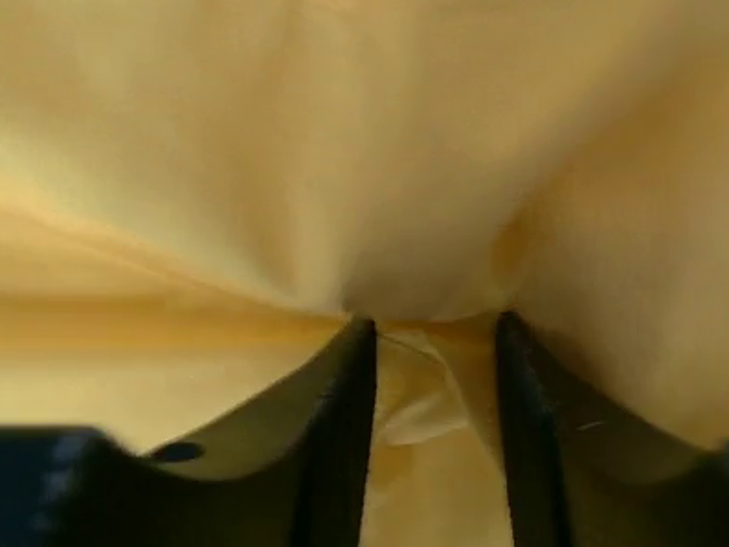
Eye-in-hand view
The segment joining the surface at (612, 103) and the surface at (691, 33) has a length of 1.8 cm.
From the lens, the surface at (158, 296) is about 16.3 cm away.
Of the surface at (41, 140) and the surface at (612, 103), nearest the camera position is the surface at (612, 103).
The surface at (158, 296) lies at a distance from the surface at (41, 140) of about 4.0 cm.
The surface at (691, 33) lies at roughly 11.7 cm from the camera.
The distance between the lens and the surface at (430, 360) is 15.2 cm.
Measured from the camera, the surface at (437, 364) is 15.1 cm away.
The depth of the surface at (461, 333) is 15.1 cm.
